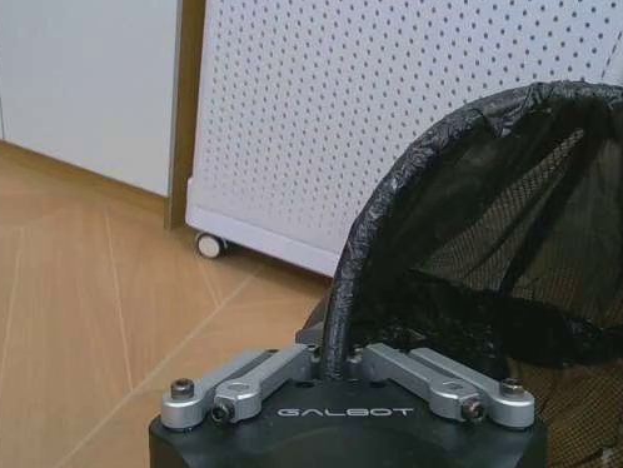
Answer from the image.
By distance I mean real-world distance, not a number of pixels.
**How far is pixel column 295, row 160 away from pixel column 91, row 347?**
Approximately 38.1 centimeters.

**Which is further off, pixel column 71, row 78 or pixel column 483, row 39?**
Pixel column 71, row 78.

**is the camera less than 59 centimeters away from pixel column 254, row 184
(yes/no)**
No.

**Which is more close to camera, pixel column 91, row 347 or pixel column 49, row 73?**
Pixel column 91, row 347.

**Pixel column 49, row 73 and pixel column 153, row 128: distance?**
Approximately 23.4 centimeters.

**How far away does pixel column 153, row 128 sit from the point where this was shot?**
Approximately 84.7 centimeters.

